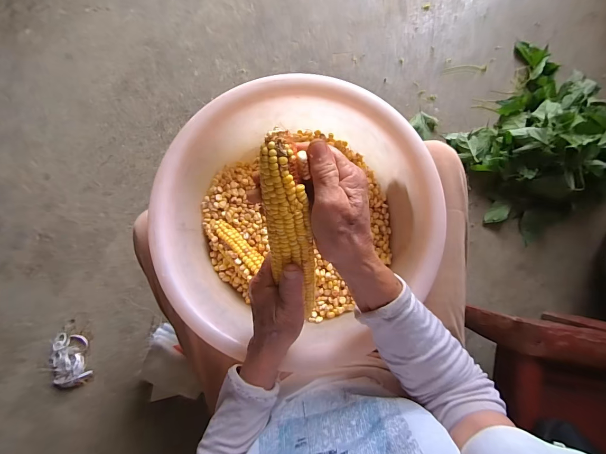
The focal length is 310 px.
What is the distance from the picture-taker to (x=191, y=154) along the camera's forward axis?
1.399 feet

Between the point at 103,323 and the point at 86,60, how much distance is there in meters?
0.72

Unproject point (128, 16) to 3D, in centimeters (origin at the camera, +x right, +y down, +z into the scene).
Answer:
(-48.8, -58.9, 87.7)

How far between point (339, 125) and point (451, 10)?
66.5 cm

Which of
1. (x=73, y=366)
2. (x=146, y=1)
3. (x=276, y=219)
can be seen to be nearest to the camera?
(x=276, y=219)

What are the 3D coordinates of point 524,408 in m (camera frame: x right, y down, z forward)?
(0.310, 0.253, 0.439)

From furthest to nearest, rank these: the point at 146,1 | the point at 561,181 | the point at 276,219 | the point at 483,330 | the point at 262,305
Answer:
1. the point at 146,1
2. the point at 561,181
3. the point at 483,330
4. the point at 262,305
5. the point at 276,219

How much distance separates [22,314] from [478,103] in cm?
131.3

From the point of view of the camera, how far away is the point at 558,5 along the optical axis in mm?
826

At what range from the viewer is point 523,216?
746 mm

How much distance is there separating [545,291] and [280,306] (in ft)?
2.43

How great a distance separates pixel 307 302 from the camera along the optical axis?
1.117ft

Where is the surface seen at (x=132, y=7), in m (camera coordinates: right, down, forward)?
(-0.478, -0.616, 0.882)

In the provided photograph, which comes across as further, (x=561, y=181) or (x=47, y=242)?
(x=47, y=242)

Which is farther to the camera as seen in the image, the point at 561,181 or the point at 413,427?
the point at 561,181

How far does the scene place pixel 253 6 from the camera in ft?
2.87

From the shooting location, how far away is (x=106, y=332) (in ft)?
2.66

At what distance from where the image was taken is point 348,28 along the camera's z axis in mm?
854

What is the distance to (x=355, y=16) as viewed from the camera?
2.810 ft

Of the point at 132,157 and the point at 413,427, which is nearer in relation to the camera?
the point at 413,427

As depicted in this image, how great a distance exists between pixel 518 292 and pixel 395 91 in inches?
23.06

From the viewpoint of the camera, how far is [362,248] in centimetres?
26.2

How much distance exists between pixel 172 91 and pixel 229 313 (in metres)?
0.69
